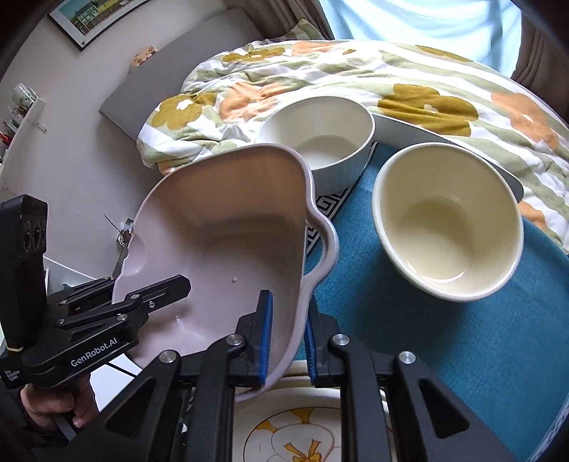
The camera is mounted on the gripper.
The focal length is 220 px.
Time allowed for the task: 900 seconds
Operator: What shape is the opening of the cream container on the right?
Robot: Round, nearly circular
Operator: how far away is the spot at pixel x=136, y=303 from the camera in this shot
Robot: approximately 10.9 centimetres
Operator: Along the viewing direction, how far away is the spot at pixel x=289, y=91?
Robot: approximately 63.7 centimetres
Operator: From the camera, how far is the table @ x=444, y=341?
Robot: approximately 11.7 centimetres
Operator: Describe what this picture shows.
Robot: A black gripper is by a large pinkish cup-like container with a handle, near two cream containers and a white dish with an orange design, with floral bedding behind them.
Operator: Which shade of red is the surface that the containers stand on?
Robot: Blue
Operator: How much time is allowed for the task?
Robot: The time allowed is 900 seconds.
